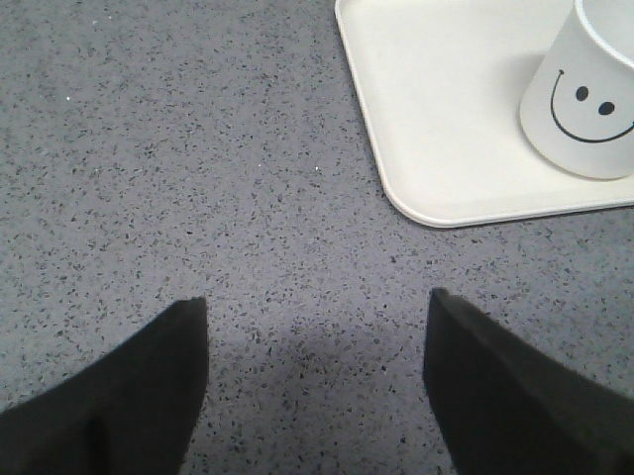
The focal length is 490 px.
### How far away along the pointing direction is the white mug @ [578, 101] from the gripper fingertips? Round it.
0.18 m

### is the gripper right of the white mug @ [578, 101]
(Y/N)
N

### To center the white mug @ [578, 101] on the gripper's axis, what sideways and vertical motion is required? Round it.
0.15 m right, 0.04 m up

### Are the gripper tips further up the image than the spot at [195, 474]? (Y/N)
Y

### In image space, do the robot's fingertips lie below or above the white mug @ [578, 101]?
below

